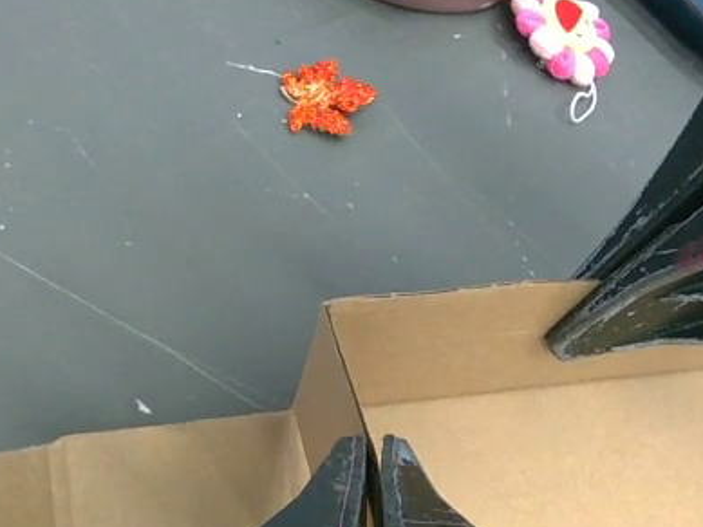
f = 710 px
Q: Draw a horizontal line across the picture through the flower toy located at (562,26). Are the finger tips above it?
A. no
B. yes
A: A.
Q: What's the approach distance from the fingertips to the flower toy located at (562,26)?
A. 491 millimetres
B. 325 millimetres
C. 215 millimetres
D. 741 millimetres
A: B.
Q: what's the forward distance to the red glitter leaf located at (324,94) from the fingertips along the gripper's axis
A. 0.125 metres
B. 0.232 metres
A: B.
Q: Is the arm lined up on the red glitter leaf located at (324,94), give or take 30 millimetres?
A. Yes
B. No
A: B.
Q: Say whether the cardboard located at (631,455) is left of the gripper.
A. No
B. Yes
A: A.
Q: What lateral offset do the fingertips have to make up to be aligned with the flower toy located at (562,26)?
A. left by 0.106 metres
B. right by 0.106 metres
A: B.
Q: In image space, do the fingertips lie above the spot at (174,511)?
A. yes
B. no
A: A.
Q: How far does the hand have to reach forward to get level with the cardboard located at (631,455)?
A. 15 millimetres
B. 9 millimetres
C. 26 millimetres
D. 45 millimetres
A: D.
